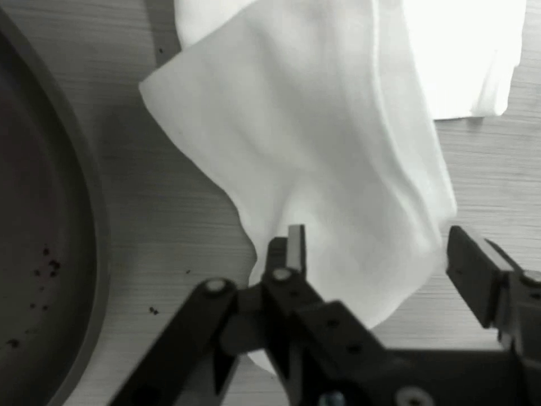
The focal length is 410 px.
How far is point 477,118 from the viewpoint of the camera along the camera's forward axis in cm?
25.4

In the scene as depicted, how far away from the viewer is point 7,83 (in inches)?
9.24

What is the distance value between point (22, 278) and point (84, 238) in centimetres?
4.7

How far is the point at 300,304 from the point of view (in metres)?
0.108

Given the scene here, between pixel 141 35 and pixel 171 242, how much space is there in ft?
0.401

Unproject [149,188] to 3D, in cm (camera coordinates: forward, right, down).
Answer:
(25.6, -7.3, -0.9)

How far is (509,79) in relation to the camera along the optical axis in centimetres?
23.4

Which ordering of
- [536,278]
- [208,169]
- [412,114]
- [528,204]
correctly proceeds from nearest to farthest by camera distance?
[536,278] < [412,114] < [208,169] < [528,204]

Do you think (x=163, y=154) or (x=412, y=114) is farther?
(x=163, y=154)

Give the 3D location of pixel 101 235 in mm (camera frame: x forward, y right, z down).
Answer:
(258, -102, 20)

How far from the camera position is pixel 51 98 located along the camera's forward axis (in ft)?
0.775

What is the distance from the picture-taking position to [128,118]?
245 millimetres

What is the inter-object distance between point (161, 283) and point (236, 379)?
8.9 centimetres

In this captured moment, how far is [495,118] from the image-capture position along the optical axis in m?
0.255

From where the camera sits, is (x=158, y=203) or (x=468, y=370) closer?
(x=468, y=370)

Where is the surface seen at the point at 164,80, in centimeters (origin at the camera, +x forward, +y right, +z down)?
(20.7, -5.1, -6.0)

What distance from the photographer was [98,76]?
239mm

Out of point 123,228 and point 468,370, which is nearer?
point 468,370

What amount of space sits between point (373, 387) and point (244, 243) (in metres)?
0.200

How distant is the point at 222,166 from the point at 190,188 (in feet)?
0.119

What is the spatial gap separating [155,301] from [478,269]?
207 mm

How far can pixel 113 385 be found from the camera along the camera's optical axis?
0.293 m

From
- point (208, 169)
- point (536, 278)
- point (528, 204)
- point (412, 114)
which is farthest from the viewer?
point (528, 204)
